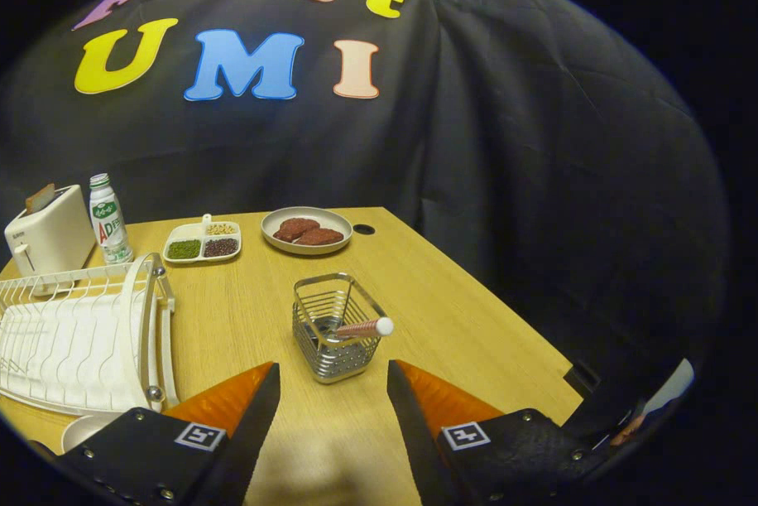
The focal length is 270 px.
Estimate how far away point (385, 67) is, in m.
0.715
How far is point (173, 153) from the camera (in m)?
0.626
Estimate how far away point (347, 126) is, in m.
0.806
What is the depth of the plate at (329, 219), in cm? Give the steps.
Real span ≈ 20.5 cm
Edges: (262, 230), (352, 230)
Apparent span = 352 - 262 = 90 px
Depth = focal length · real span / apparent span = 270 · 20.5 / 90 = 61.5 cm
